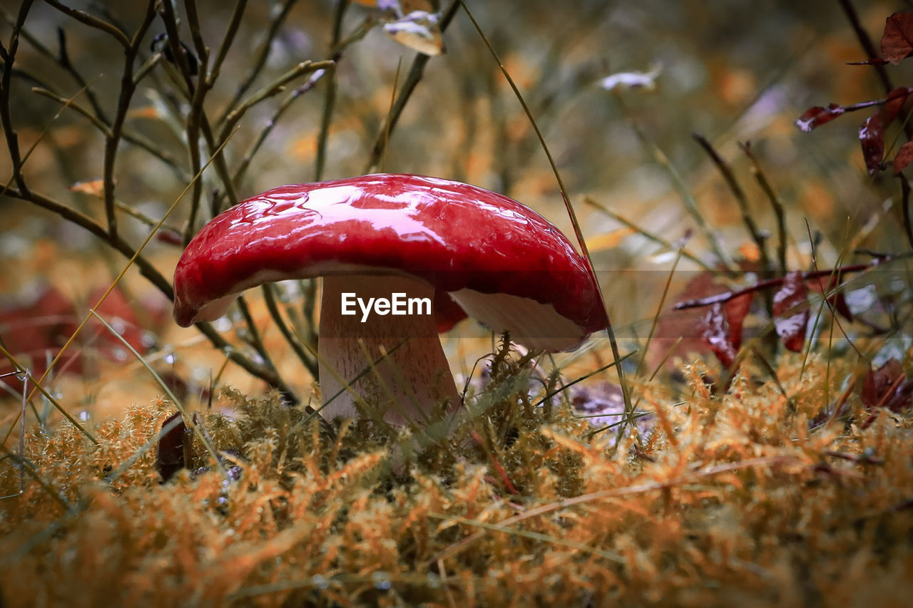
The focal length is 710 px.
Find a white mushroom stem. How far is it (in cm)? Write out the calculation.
Pixel: (367, 346)
Edge pixels: (338, 275), (422, 425)
Span in the image = sqrt((422 - 338)^2 + (425 - 275)^2) = 172 px
Actual span: about 3.7 cm
Distance = focal length * actual span / span in the image = 710 * 3.7 / 172 = 15.3 cm
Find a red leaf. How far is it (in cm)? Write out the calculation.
Pixel: (792, 311)
Edge pixels: (791, 350), (792, 272)
Span in the image = sqrt((792 - 791)^2 + (350 - 272)^2) = 78 px
Actual span: about 1.7 cm
Distance = focal length * actual span / span in the image = 710 * 1.7 / 78 = 15.5 cm
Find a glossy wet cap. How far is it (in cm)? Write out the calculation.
Pixel: (397, 243)
Edge pixels: (196, 236), (587, 269)
Span in the image = sqrt((587 - 196)^2 + (269 - 236)^2) = 392 px
Actual span: about 6.9 cm
Distance = focal length * actual span / span in the image = 710 * 6.9 / 392 = 12.5 cm
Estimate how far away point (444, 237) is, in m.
0.12
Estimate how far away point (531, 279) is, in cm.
12.7
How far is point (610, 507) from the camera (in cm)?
11.1
